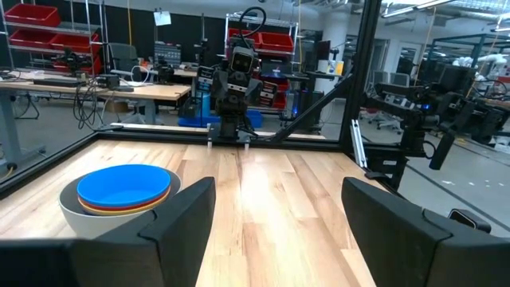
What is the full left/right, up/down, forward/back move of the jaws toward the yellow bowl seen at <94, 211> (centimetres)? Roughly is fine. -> 21 cm to the left, 13 cm down and 18 cm forward, relative to the hand.
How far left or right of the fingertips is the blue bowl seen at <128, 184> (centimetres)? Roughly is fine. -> 23 cm to the left.
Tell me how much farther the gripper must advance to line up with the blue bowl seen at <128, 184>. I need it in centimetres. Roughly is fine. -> 28 cm from the fingertips.
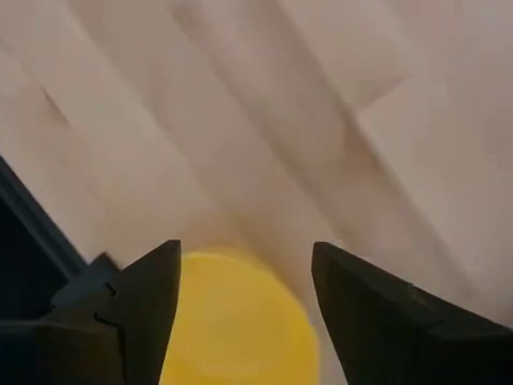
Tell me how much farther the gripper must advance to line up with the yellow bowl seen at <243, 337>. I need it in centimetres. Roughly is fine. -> 9 cm from the fingertips.
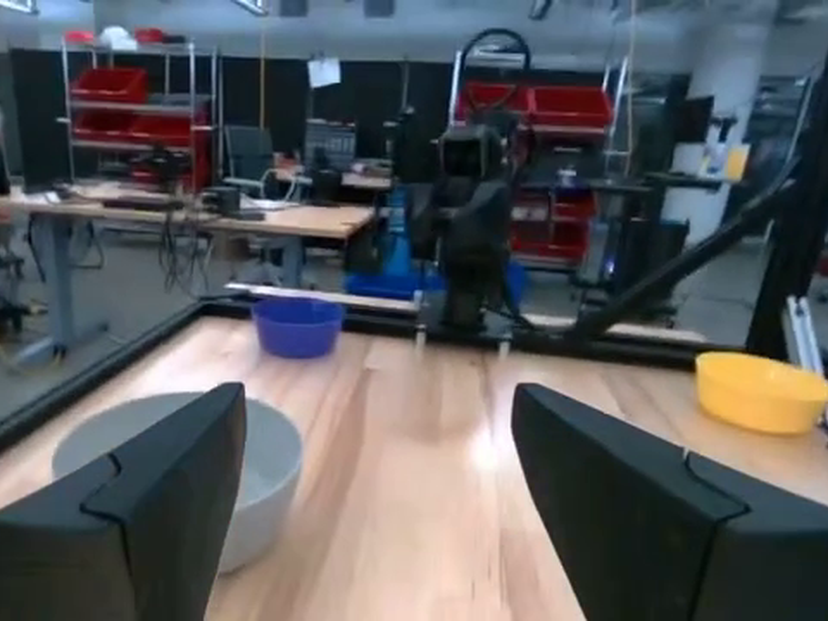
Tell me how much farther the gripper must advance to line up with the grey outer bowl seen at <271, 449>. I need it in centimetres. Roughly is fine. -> 27 cm from the fingertips.
